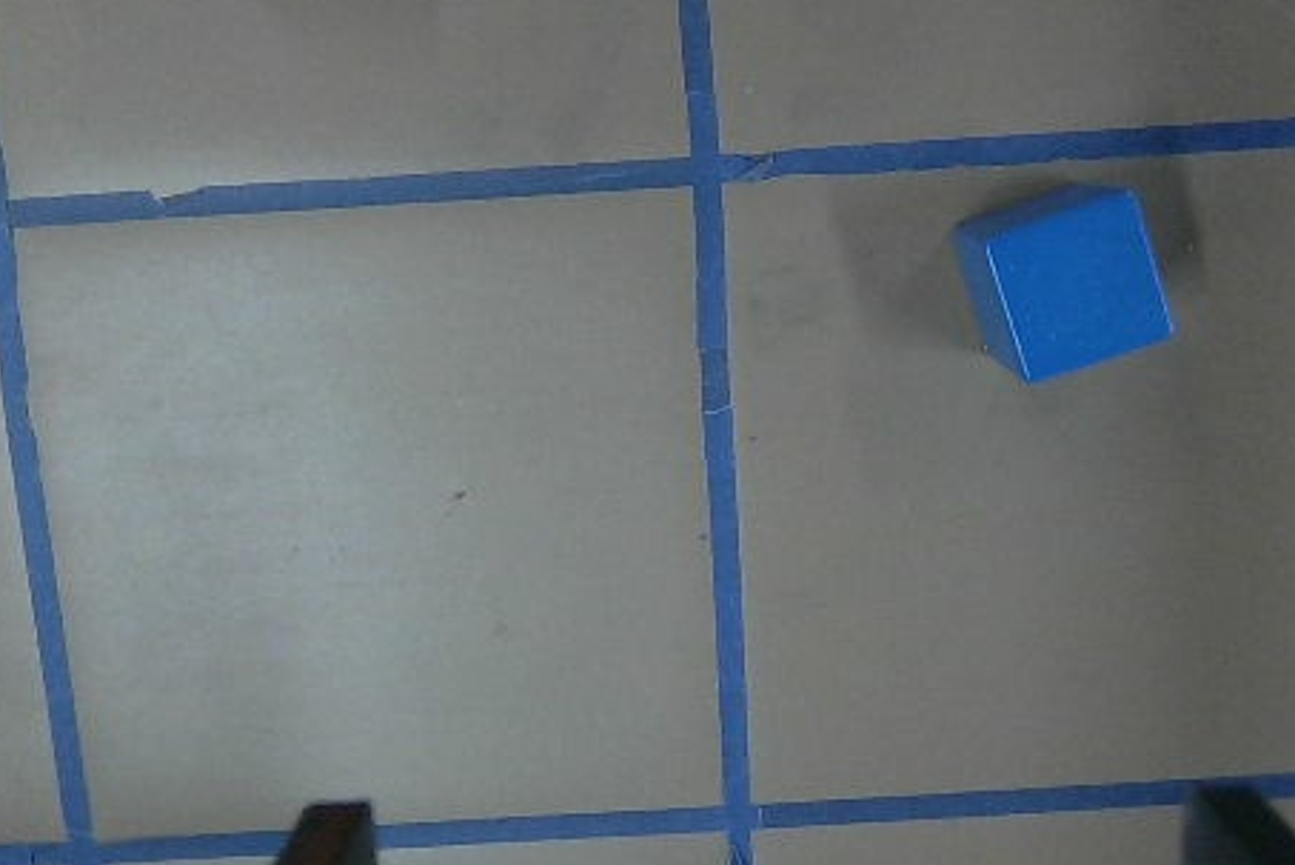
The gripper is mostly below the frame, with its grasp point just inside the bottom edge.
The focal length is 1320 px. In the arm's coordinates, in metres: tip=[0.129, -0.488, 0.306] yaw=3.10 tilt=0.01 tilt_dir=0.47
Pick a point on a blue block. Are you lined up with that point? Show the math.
Blue block: pixel (1056, 266)
Going straight down, the gripper lands at: (720, 422)
Gap right in the picture ≈ 0.105 m
Gap up in the picture ≈ 0.055 m
Picture right, in the arm's axes = (cos(yaw), sin(yaw)) = (cos(3.10), sin(3.10)) = (-0.999, 0.042)
Picture up, in the arm's axes = (-sin(yaw), cos(yaw)) = (-0.042, -0.999)
Move = gap right * picture right + gap up * picture up = 0.105 * (-0.999, 0.042) + 0.055 * (-0.042, -0.999) = (-0.107, -0.051) m
Goal = tip + move = (0.129, -0.488) + (-0.107, -0.051) = (0.022, -0.539) m
Distance to move = sqrt((-0.107)^2 + (-0.051)^2) = 0.119 m
Lined up (within 0.02 m)? 0.119 >= 0.02, so no
